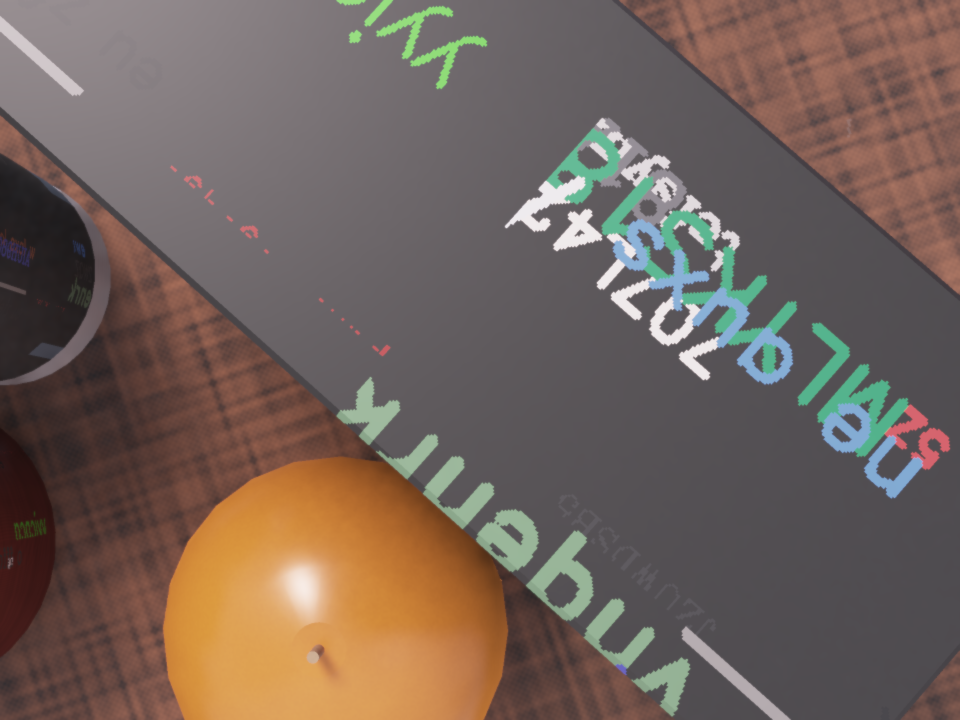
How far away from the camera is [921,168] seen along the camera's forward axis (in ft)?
1.218

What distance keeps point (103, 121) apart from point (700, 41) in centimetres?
25.0

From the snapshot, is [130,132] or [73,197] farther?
[73,197]

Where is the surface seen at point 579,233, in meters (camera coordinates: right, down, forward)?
(0.011, -0.014, 0.154)

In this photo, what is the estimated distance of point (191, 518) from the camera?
36.5 cm

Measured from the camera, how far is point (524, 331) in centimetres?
15.3

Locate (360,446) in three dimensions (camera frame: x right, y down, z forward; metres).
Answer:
(-0.033, 0.024, 0.366)

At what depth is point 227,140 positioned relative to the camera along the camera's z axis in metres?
0.155

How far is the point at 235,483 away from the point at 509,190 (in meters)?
0.229

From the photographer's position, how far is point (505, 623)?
0.319m

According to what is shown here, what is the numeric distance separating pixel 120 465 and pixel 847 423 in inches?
10.09

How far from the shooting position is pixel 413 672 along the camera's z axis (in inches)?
11.48

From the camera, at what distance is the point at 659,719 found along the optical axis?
36.1 centimetres

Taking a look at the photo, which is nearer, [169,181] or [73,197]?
[169,181]

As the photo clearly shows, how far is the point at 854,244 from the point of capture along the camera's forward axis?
154 mm

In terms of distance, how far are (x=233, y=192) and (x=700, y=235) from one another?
54 millimetres

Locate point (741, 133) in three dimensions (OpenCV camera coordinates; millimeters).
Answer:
(30, -26, 155)

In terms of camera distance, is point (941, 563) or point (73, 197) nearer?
point (941, 563)

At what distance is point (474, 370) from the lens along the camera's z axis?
0.501 ft

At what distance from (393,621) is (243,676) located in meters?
0.034
